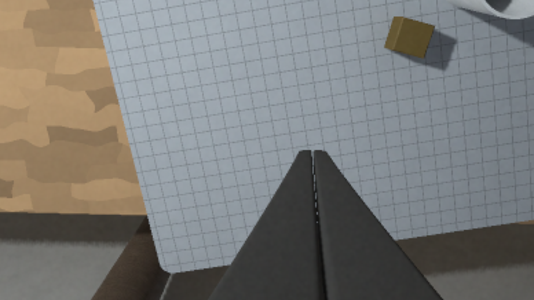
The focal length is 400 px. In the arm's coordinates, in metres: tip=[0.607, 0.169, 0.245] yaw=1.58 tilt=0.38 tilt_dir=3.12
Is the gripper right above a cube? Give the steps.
Cube: pixel (409, 36)
Going straight down, the gripper lands at: (290, 59)
Error right in the image: about 0.121 m
Error up in the image: about 0.028 m
Image right, in the arm's axes = (cos(yaw), sin(yaw)) = (cos(1.58), sin(1.58)) = (-0.009, 1.000)
Image up, in the arm's axes = (-sin(yaw), cos(yaw)) = (-1.000, -0.009)
Move = error right * image right + error up * image up = 0.121 * (-0.009, 1.000) + 0.028 * (-1.000, -0.009) = (-0.029, 0.121) m
New position = tip + move = (0.607, 0.169) + (-0.029, 0.121) = (0.578, 0.290) m
Length of the move = sqrt((-0.029)^2 + 0.121^2) = 0.124 m
Lined up (within 0.02 m)? 0.124 >= 0.02, so no
